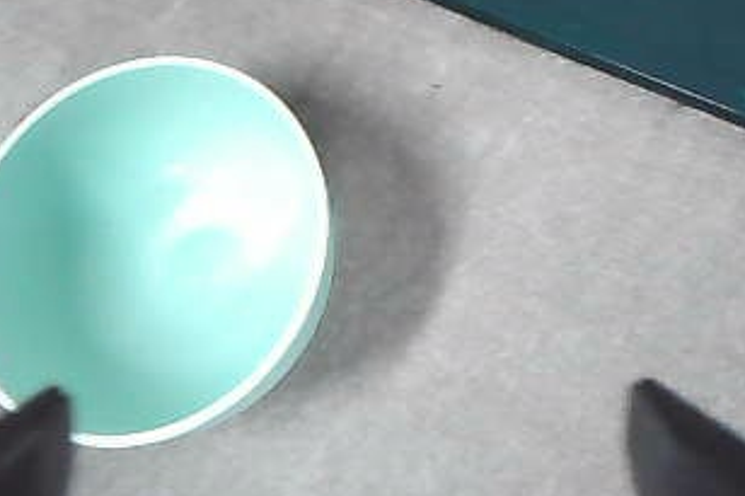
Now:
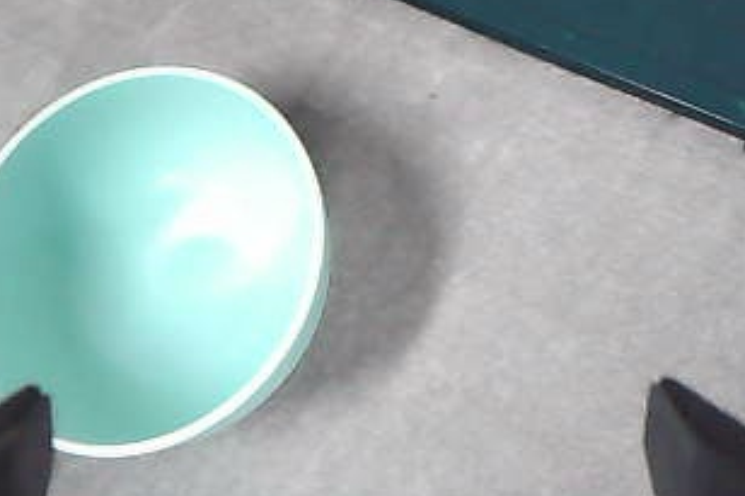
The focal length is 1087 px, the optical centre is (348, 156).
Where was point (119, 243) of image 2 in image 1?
[123, 233]
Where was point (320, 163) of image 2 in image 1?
[324, 154]
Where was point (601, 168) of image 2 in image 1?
[605, 158]
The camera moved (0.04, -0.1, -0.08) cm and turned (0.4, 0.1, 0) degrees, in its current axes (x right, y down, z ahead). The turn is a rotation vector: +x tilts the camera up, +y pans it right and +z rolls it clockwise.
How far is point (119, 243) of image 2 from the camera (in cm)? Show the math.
Match in image 1: (123, 233)
Lens distortion: small
Without the rotation = (123, 233) rotated by (-0.4, -0.1, 0) degrees = (121, 241)
Parallax in x = 121 - 119 = 2 px, too small to triangulate
Depth: about 38.2 cm
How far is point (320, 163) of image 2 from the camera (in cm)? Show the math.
Match in image 1: (324, 154)
Lens distortion: small
Without the rotation = (324, 154) rotated by (-0.4, -0.1, 0) degrees = (322, 162)
Parallax in x = 322 - 320 = 2 px, too small to triangulate
Depth: about 38.3 cm
